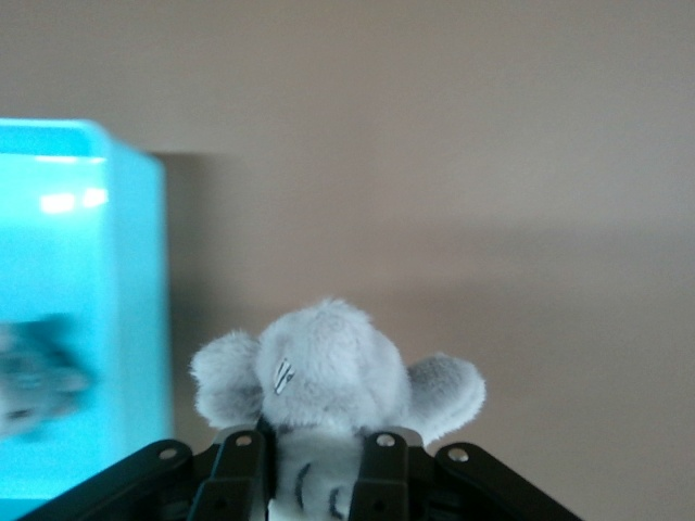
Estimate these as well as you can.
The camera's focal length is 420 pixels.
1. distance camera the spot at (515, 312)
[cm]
Its depth is about 36.4 centimetres.
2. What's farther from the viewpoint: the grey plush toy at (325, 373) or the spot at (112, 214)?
I think the spot at (112, 214).
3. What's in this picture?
A fuzzy grey plush toy sits between black gripper fingers in front of a plain wall, with a bright blue plastic container on the left that has another greyish shape showing in it.
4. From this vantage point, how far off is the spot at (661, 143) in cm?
That's 34.8 centimetres.
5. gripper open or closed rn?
Partly open, closed around a plush toy
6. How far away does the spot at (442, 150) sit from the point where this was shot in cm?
Around 34.4 centimetres.
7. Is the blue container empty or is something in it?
Something greyish shows in it
